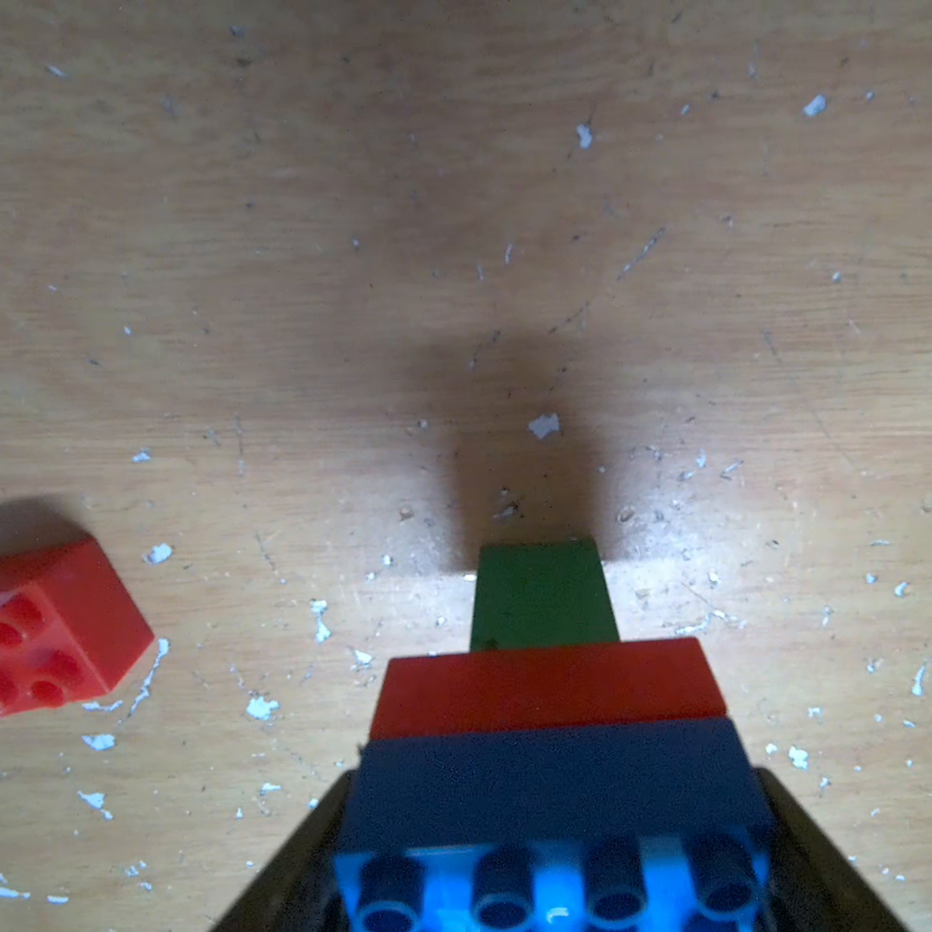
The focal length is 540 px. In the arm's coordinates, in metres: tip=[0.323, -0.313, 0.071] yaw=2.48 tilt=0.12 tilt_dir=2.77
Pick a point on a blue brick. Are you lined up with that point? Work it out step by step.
Blue brick: pixel (443, 889)
Spot straight below the gripper: (545, 794)
Offset right in the image ≈ -0.015 m
Offset up in the image ≈ 0.013 m (measured in the arm's xy plane; from this camera angle, the point appears below the landing spot)
Image right, in the arm's axes = (cos(yaw), sin(yaw)) = (cos(2.48), sin(2.48)) = (-0.789, 0.614)
Image up, in the arm's axes = (-sin(yaw), cos(yaw)) = (-0.614, -0.789)
Move = offset right · image right + offset up · image up = -0.015 · (-0.789, 0.614) + 0.013 · (-0.614, -0.789) = (0.004, -0.019) m
Target = tip + move = (0.323, -0.313) + (0.004, -0.019) = (0.327, -0.332) m
Distance to move = √(0.004² + (-0.019)²) = 0.019 m
Lined up (within 0.02 m)? 0.019 < 0.02, so yes
